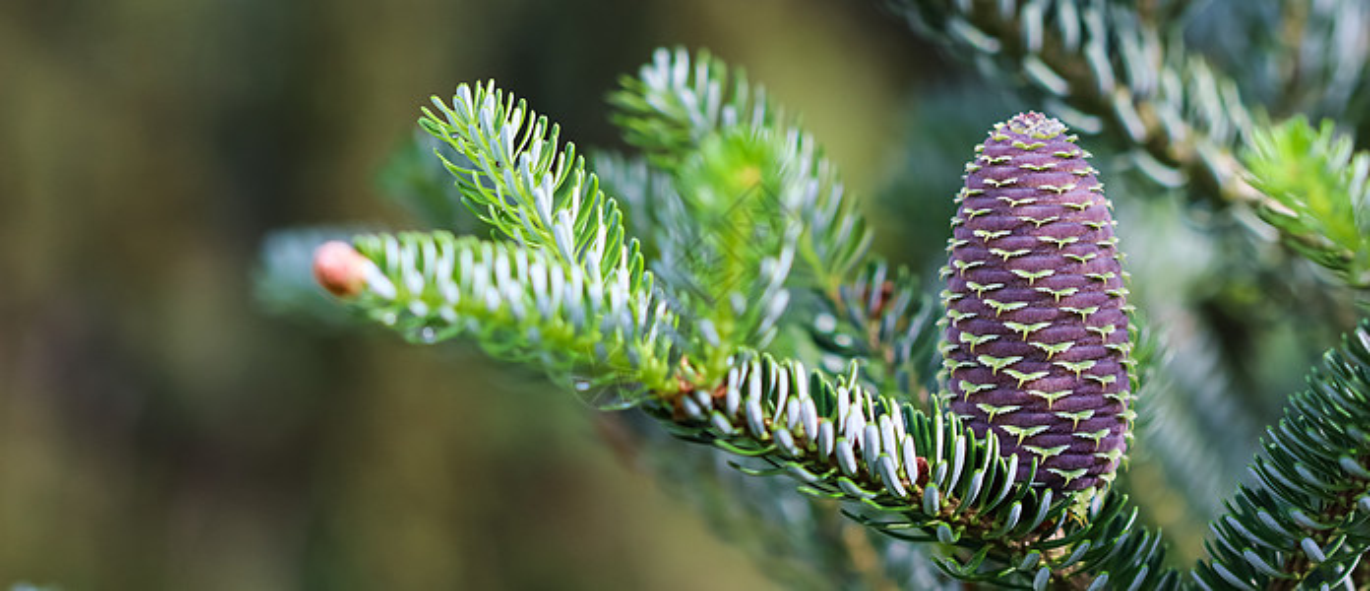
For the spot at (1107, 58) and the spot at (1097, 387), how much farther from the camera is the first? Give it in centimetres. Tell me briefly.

The gap is 9.7 centimeters.

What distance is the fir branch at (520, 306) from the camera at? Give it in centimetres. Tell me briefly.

Approximately 20.7 centimeters.

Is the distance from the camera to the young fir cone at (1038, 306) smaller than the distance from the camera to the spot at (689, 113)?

Yes.

